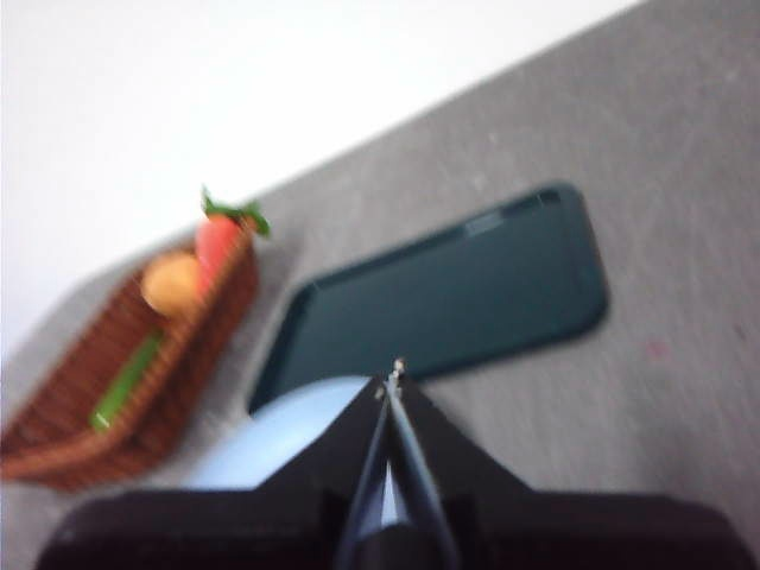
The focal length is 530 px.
Getting the TCP in line with the wicker basket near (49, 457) takes 24.0cm left and 17.9cm down.
The estimated depth of the wicker basket from the camera is 37.8cm.
